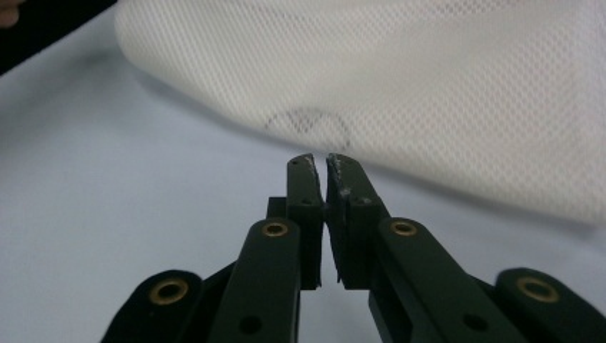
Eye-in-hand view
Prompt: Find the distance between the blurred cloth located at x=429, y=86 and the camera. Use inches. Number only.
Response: 7.6

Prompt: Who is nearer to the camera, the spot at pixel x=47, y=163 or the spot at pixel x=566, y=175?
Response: spot at pixel x=566, y=175

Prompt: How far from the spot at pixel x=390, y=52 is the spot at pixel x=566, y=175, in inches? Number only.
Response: 5.0

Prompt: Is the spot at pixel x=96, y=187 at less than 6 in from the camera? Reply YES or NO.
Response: NO.

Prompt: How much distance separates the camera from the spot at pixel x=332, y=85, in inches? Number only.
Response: 8.4

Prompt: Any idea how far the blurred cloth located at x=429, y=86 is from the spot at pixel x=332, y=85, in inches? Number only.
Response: 2.4

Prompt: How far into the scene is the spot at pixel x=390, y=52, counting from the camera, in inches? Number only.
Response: 8.6

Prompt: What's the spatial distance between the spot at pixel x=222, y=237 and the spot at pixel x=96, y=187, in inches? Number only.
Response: 4.5

